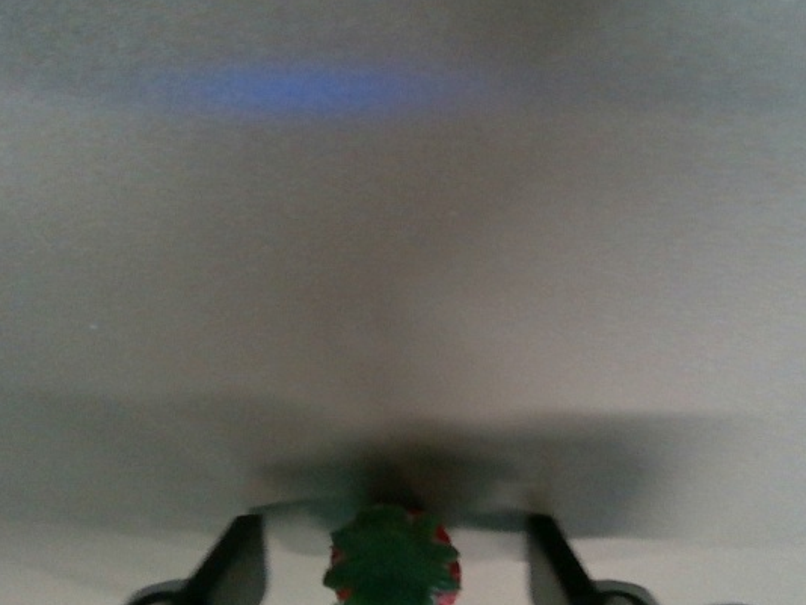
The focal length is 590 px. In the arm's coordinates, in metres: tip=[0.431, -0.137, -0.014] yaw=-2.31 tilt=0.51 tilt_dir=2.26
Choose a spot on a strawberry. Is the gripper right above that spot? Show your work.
Strawberry: pixel (393, 574)
Going straight down, the gripper lands at: (397, 536)
Offset right in the image ≈ 0.003 m
Offset up in the image ≈ 0.023 m (measured in the arm's xy plane; from this camera angle, the point appears below the landing spot)
Image right, in the arm's axes = (cos(yaw), sin(yaw)) = (cos(-2.31), sin(-2.31)) = (-0.674, -0.739)
Image up, in the arm's axes = (-sin(yaw), cos(yaw)) = (0.739, -0.674)
Move = offset right * image right + offset up * image up = 0.003 * (-0.674, -0.739) + 0.023 * (0.739, -0.674) = (0.015, -0.018) m
Goal = tip + move = (0.431, -0.137) + (0.015, -0.018) = (0.446, -0.155) m
Distance to move = sqrt(0.015^2 + (-0.018)^2) = 0.023 m
Lined up (within 0.02 m)? 0.023 >= 0.02, so no
